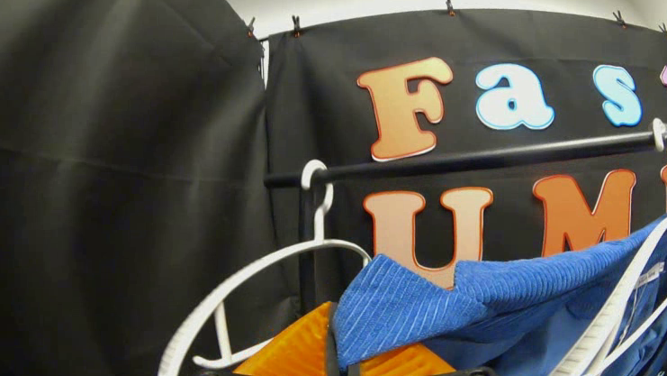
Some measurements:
Query: How far is the black rail seen at x=491, y=159 from me, looking through this camera, in meters? Answer in a sentence.
Result: The distance between the lens and the black rail seen at x=491, y=159 is 0.203m.
Query: Of the two, point x=120, y=91 and point x=273, y=158, which is closest to the camera? Answer in a sentence.
Result: In the comparison between point x=120, y=91 and point x=273, y=158, the closer to the camera is point x=120, y=91.
Query: Is it the case that point x=277, y=79 is closer to the camera than point x=589, y=169? Reply YES or NO.
Result: NO
Query: Estimate how far from the lens point x=136, y=193 is. In meters, please. Answer in a sentence.
Result: Point x=136, y=193 sits 0.395m from the camera.
Query: What is the depth value of point x=284, y=63, in meters? Answer in a sentence.
Result: The distance from the camera to point x=284, y=63 is 0.947m.
Query: Could you estimate how far point x=523, y=103 is from the camera, in meters? Answer in a sentence.
Result: The camera sees point x=523, y=103 at a depth of 0.631m.
